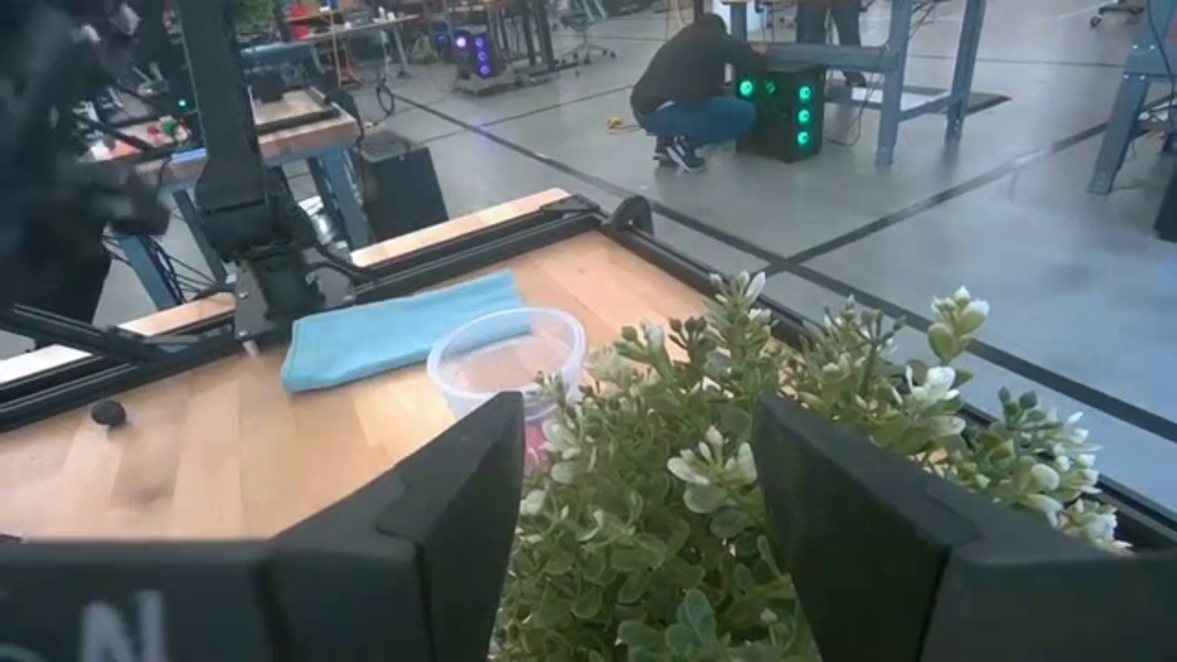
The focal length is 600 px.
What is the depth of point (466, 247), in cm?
72.8
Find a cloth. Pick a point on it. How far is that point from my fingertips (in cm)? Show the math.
Where the fingertips would meet: pixel (646, 430), depth ~ 10.9 cm
Cloth: pixel (403, 324), depth ~ 58.7 cm
Ahead = object depth - fingertip depth = 58.7 - 10.9 = 47.8 cm
Right of the fingertips ~ -19.3 cm
Down from the fingertips ~ -2.3 cm
Total distance = sqrt(ahead**2 + right**2 + down**2) = sqrt(47.8**2 + (-19.3)**2 + (-2.3)**2) = 51.6 cm
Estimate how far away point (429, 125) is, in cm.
465.6
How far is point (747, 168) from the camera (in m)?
3.29
